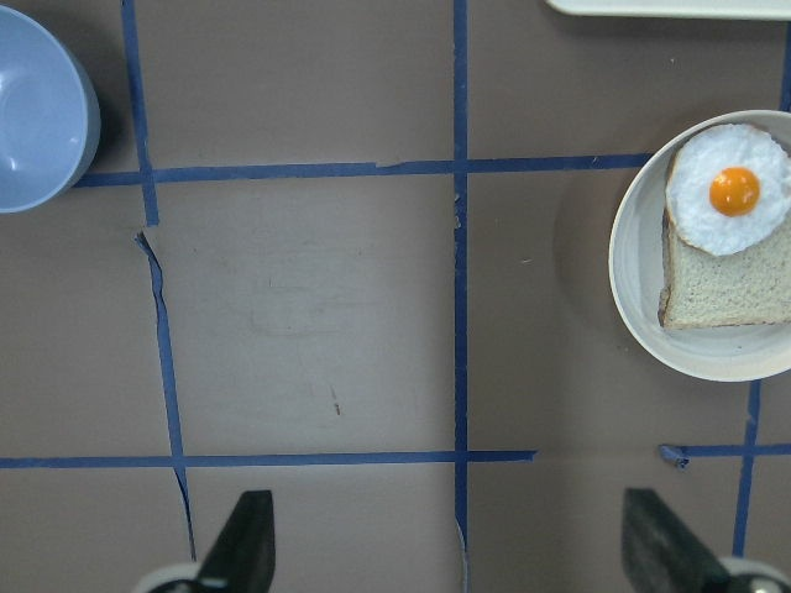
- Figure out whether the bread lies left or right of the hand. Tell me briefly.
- Confirmed: right.
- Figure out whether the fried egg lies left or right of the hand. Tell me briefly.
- Confirmed: right.
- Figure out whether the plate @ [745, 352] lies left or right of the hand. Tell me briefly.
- Confirmed: right.
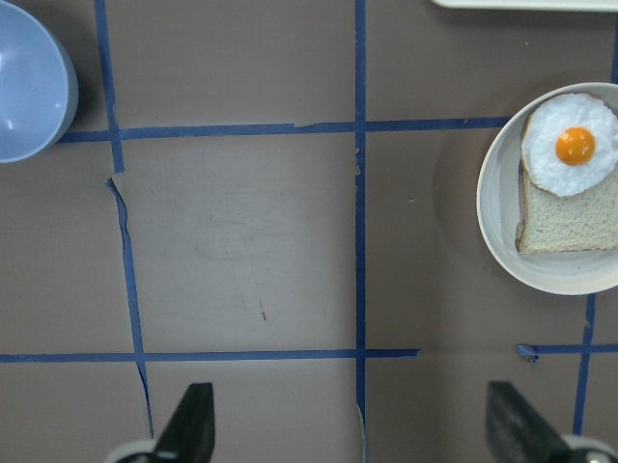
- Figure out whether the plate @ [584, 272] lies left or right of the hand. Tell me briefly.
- Confirmed: right.
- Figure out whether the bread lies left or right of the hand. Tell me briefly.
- Confirmed: right.
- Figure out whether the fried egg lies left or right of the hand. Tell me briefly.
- Confirmed: right.
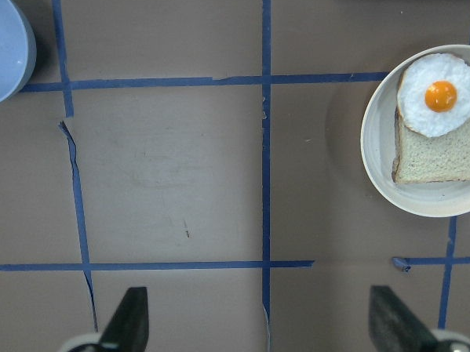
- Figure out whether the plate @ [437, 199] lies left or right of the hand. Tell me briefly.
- Confirmed: right.
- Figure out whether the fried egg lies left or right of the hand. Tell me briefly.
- Confirmed: right.
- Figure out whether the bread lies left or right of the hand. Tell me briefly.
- Confirmed: right.
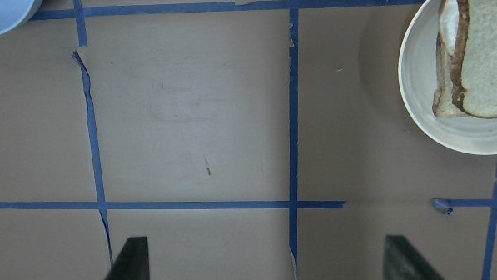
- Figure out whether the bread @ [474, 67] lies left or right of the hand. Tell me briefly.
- Confirmed: right.
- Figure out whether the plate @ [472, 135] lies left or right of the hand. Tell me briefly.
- Confirmed: right.
